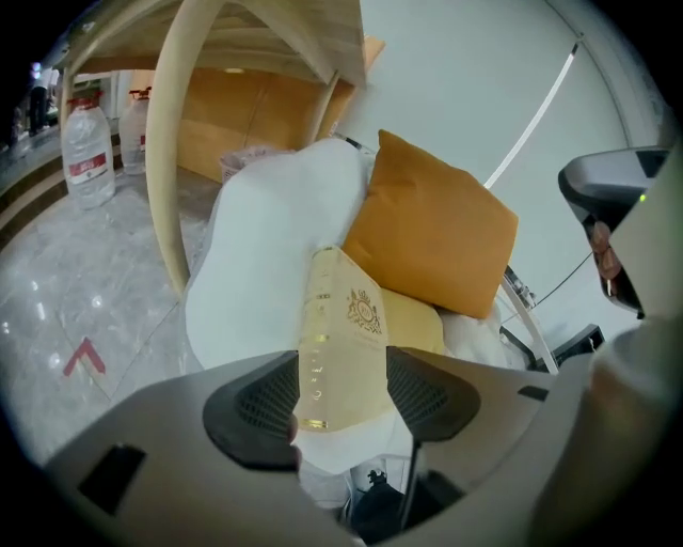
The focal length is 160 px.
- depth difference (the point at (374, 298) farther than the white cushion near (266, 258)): 7.3 centimetres
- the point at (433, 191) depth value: 29.5 centimetres
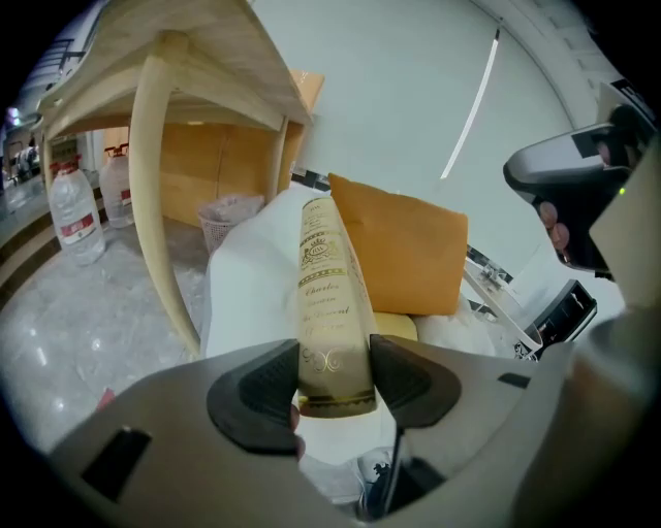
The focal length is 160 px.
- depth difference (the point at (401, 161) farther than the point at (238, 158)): 19.3 centimetres
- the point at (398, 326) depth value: 44.8 centimetres
